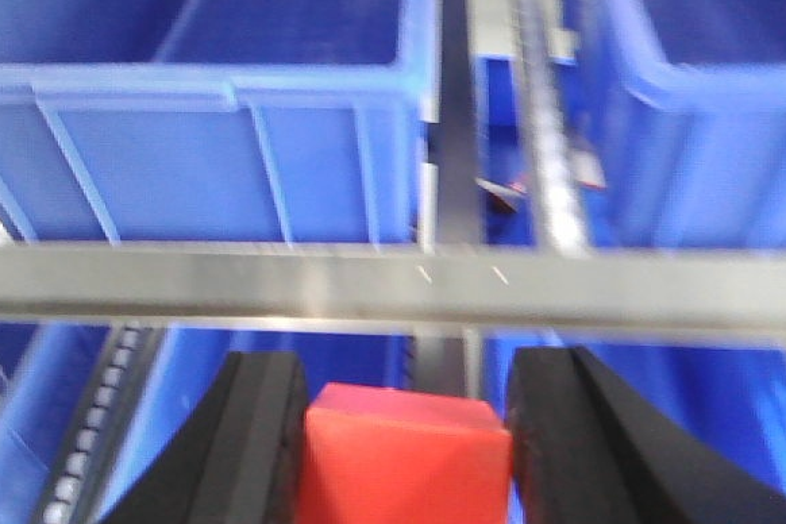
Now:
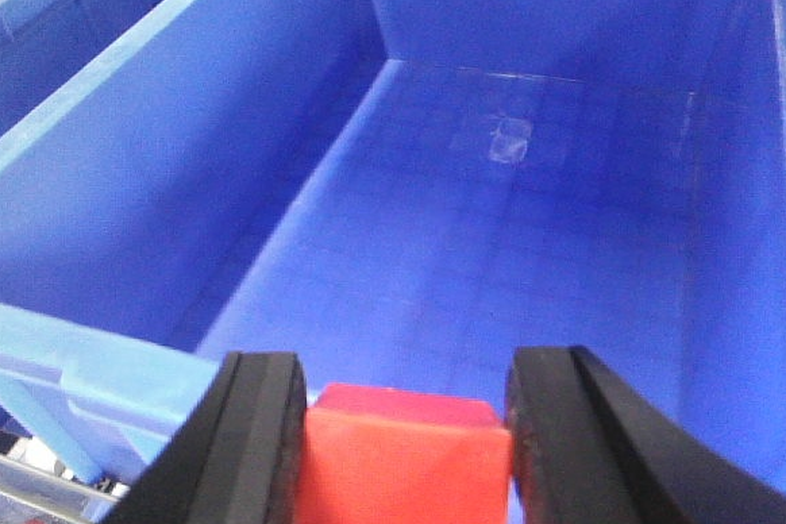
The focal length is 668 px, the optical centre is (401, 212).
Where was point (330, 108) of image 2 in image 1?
[153, 28]
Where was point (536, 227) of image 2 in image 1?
hidden
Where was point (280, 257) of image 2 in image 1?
hidden
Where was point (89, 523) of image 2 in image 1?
[28, 281]
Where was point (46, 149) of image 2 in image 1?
out of view
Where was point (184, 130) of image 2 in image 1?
[47, 21]
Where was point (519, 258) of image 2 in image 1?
hidden
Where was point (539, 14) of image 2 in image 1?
out of view
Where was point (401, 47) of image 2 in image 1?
out of view
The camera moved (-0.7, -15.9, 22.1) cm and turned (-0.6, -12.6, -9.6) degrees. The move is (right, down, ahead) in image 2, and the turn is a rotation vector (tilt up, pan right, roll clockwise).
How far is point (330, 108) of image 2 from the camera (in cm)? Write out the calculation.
Same point in image 1: (153, 28)
Lens distortion: small
With the camera's turn undone = (153, 28) rotated by (0.6, 12.6, 9.6) degrees = (341, 5)
Shift in y = 5 − 108 = -103 px
Pixels from centre = 5 − 212 = -207 px
Depth = (focal length × move down − pixels from centre × move ahead) / shift = (668 × (-15.9) − (-207) × 22.1) / (-103) = (-10621.2 − (-4574.7)) / (-103) = -6046.5 / (-103) = 58.7 cm
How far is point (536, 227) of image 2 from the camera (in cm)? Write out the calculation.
Same point in image 1: hidden, so can't triangulate
Depth ≈ 47.7 cm
